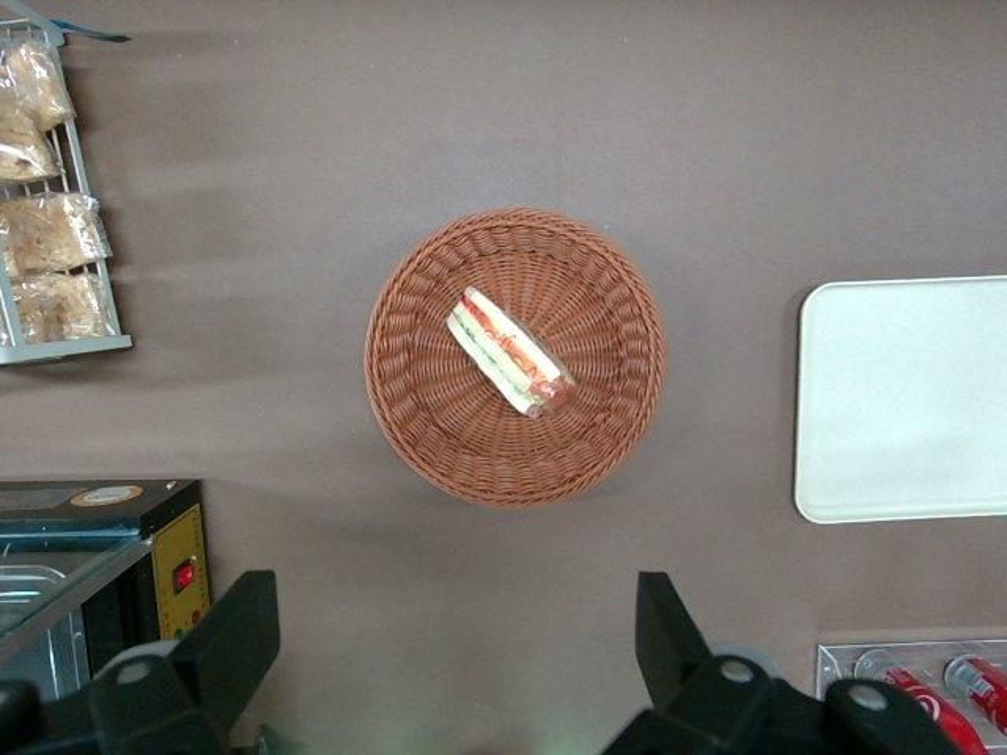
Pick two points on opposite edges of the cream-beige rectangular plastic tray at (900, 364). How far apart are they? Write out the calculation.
Actual size: about 25.4 cm
Endpoints: (900, 280), (900, 518)
Apparent size = 518 - 280 = 238 px
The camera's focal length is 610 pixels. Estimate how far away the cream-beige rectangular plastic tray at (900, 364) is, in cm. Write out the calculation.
Distance = focal length * actual size / apparent size = 610 * 25.4 / 238 = 65.1 cm
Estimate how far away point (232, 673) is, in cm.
11.8
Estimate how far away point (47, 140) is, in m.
0.543
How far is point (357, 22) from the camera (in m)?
0.568
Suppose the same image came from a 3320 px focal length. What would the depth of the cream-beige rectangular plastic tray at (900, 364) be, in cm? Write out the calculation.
Distance = focal length * actual size / apparent size = 3320 * 25.4 / 238 = 354.3 cm
